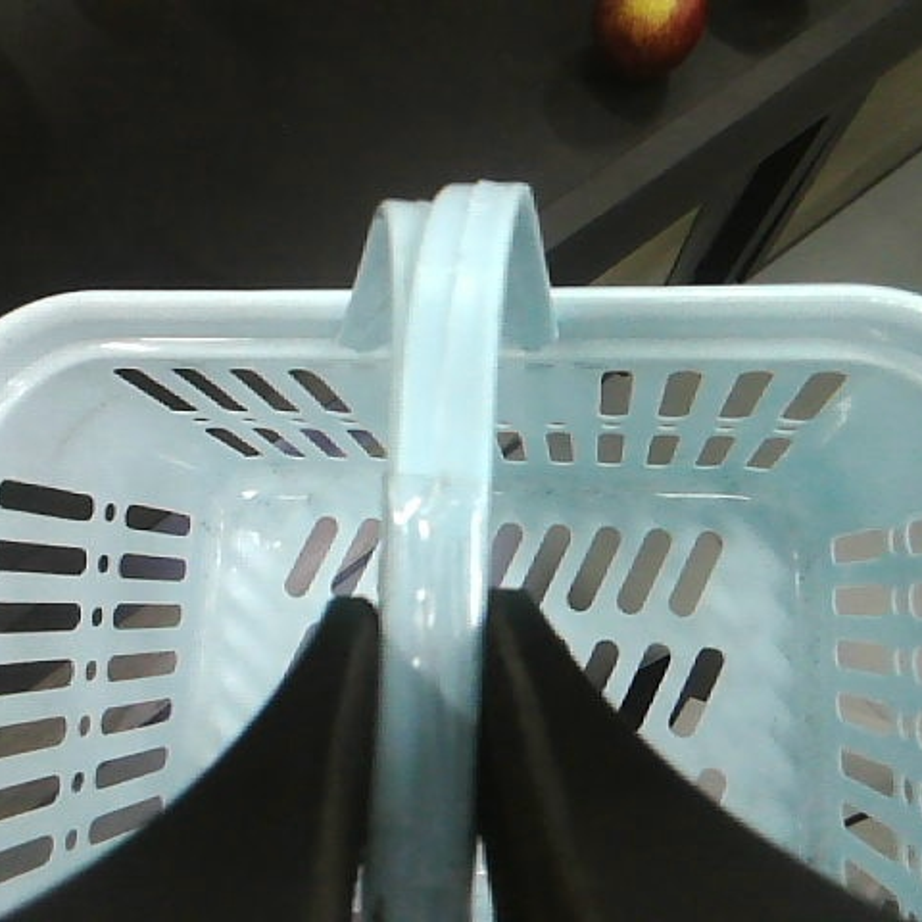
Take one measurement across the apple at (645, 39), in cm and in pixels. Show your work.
Actual size: about 6.6 cm
Endpoints: (596, 39), (698, 39)
Size in pixels = 698 - 596 = 102 px
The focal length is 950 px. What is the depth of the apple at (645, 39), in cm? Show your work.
Depth = focal length * actual size / size in pixels = 950 * 6.6 / 102 = 61.5 cm
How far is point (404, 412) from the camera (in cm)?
11.5
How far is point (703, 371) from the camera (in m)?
0.23
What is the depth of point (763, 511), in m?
0.33
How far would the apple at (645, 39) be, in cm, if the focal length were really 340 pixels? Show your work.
Depth = focal length * actual size / size in pixels = 340 * 6.6 / 102 = 22.0 cm
